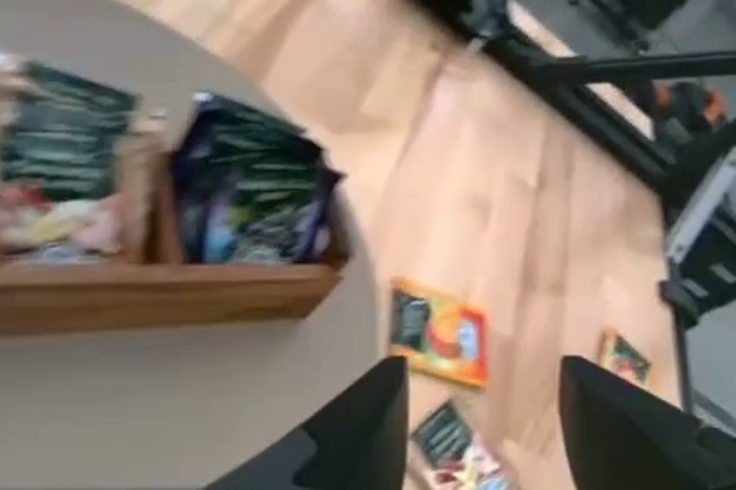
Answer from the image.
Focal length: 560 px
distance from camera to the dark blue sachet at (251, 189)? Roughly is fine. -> 27 cm
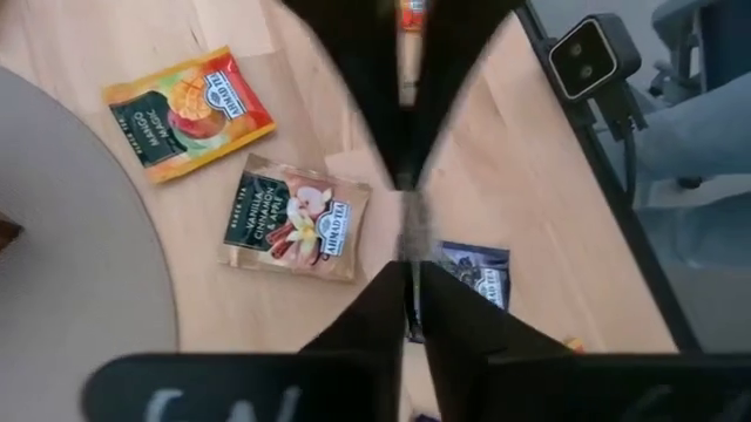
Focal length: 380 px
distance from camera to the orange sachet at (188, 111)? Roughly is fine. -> 22 cm
